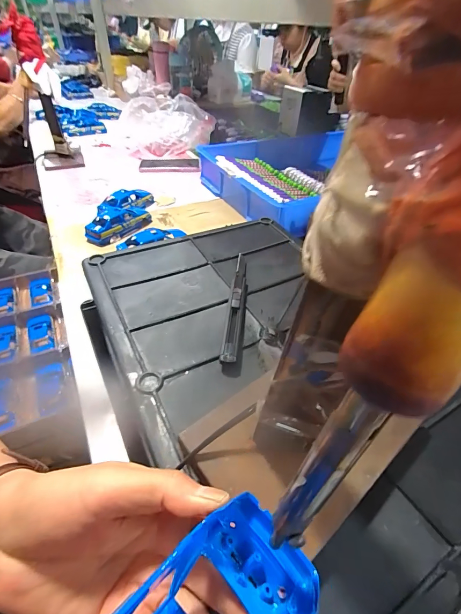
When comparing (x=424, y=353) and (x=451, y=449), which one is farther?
(x=451, y=449)

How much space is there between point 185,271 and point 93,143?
35.82 inches

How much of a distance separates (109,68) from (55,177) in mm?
1184

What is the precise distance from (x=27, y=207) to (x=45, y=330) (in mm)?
884

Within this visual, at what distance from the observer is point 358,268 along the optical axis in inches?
2.65

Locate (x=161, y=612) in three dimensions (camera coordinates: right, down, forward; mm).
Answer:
(-27, 118, 119)

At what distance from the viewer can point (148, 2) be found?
96.7cm

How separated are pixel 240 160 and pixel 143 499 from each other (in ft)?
2.602

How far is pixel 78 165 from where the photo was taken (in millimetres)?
874

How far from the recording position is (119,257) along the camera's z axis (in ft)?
1.239

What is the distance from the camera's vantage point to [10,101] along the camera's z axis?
3.548 feet

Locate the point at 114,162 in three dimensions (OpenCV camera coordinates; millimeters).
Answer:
(-343, -430, 929)

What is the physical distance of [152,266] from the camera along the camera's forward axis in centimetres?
37.3

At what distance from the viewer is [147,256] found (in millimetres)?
385

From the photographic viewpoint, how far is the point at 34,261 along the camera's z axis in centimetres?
89.4

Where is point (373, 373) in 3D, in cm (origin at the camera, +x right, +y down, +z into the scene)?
(2.8, 1.3, 6.0)

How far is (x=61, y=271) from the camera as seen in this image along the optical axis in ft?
1.741

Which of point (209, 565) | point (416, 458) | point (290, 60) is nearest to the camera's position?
point (209, 565)

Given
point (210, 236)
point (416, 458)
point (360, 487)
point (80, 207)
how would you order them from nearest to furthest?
point (360, 487)
point (416, 458)
point (210, 236)
point (80, 207)

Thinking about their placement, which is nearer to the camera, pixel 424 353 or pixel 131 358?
pixel 424 353

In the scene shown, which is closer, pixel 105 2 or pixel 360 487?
pixel 360 487

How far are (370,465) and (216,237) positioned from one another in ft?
1.053
